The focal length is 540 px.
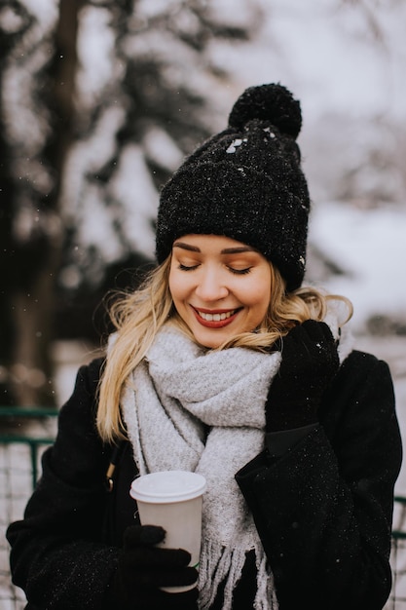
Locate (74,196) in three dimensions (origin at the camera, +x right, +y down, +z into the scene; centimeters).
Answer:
(-144, -122, 600)

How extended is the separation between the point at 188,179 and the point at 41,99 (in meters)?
4.73

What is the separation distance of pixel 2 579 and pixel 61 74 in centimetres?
471

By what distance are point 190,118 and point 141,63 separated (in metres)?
0.73

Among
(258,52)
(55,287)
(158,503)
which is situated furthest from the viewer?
(55,287)

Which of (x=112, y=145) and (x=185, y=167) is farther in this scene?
(x=112, y=145)

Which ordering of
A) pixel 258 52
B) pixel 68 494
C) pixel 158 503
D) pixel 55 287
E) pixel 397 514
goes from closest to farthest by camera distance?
pixel 158 503 < pixel 68 494 < pixel 397 514 < pixel 258 52 < pixel 55 287

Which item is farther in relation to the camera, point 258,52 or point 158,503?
point 258,52

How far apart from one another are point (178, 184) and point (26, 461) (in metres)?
3.45

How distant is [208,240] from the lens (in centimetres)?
155

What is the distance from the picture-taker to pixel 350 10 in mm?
4398

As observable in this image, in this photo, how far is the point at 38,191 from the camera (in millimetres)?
6051

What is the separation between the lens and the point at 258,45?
5.07m

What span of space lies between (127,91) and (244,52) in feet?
4.16

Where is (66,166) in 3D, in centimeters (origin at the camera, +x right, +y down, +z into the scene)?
(-150, -153, 589)

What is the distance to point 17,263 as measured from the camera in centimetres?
626

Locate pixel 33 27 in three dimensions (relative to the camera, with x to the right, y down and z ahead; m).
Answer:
(-1.68, -2.75, 5.32)

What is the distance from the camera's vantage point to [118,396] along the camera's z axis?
165 cm

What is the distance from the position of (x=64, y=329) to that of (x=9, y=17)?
11.7ft

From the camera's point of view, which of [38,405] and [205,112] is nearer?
[205,112]

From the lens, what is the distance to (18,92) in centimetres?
555

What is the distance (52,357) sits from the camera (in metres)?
6.74

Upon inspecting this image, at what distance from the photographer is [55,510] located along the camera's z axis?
1.58 metres
